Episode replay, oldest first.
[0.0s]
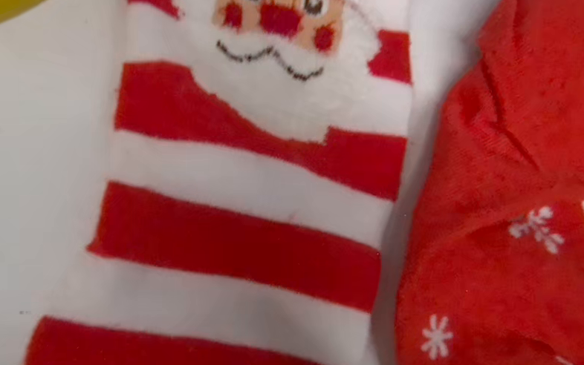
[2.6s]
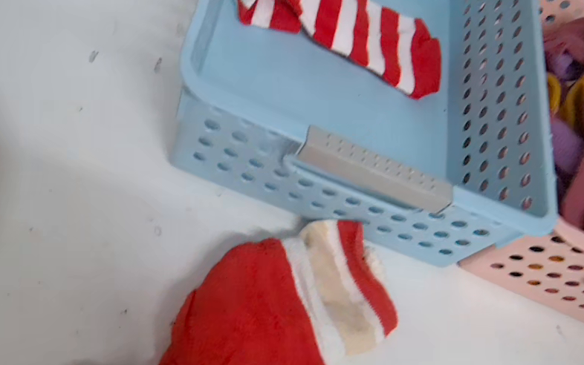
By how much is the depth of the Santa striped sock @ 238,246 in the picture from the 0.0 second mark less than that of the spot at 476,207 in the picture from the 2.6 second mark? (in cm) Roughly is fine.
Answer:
14 cm
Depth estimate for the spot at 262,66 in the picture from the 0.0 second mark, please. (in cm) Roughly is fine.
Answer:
14 cm
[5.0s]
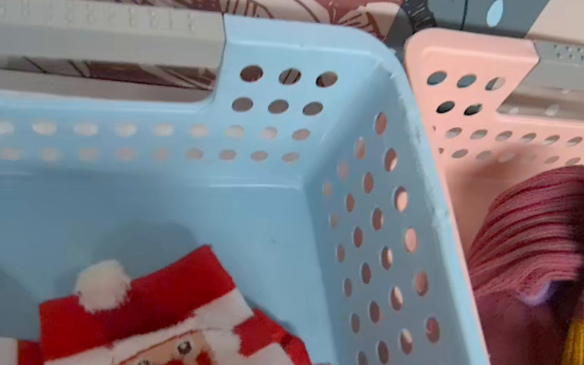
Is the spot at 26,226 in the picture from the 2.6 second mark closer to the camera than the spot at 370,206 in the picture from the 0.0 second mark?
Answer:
no
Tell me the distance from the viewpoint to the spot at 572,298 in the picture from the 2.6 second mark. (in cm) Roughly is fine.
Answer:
35 cm
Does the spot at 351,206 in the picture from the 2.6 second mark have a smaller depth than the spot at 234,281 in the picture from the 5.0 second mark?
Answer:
no
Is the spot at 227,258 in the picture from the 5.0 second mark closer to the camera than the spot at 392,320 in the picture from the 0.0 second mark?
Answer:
no
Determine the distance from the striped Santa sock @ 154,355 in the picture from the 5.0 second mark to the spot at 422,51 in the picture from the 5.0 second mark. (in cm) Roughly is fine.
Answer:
15 cm
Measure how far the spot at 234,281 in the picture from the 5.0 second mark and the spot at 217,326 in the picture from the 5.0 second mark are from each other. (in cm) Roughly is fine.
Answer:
3 cm
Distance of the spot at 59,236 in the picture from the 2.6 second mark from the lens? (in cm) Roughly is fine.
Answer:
25 cm
